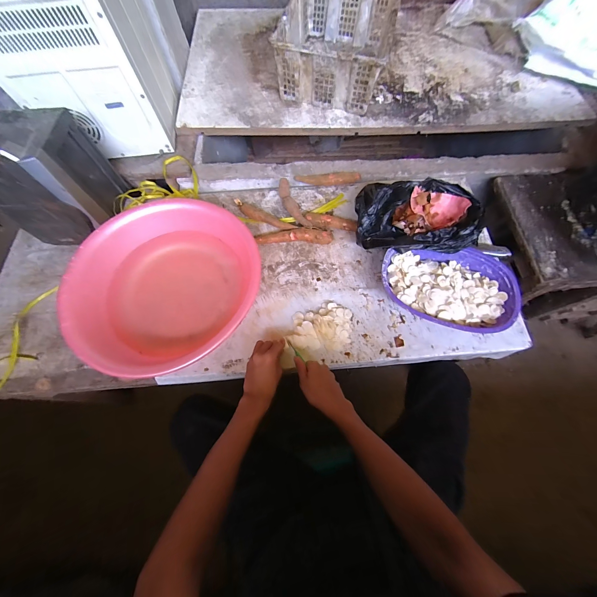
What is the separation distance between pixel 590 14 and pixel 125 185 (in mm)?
1535

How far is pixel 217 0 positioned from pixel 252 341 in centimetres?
150.3

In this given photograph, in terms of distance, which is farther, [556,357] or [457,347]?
[556,357]

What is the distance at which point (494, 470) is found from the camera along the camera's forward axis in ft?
3.699

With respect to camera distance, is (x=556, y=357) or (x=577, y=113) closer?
(x=577, y=113)

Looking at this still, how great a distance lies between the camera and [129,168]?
802 mm

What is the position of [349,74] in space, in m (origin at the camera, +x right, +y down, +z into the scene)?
(0.151, -0.670, 0.764)

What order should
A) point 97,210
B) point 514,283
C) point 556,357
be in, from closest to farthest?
point 514,283, point 97,210, point 556,357

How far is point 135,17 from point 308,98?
502mm

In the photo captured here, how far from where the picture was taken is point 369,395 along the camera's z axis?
1098mm

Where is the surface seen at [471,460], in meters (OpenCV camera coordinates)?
(0.785, 0.734, 1.156)

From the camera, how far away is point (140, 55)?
0.656 meters

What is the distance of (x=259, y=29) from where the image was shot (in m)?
1.070

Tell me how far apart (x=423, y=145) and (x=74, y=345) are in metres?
2.034

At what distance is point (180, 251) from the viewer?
2.262 ft

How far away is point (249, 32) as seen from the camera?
1060 millimetres

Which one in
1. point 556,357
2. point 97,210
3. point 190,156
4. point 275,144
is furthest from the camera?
point 275,144

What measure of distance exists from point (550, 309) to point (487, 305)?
2.222ft

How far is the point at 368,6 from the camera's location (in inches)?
36.63

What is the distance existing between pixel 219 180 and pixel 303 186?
10.49 inches

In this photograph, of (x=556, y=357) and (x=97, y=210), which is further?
(x=556, y=357)

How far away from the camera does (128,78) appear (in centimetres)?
61.7

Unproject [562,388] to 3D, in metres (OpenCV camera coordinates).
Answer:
(1.255, 0.429, 1.214)
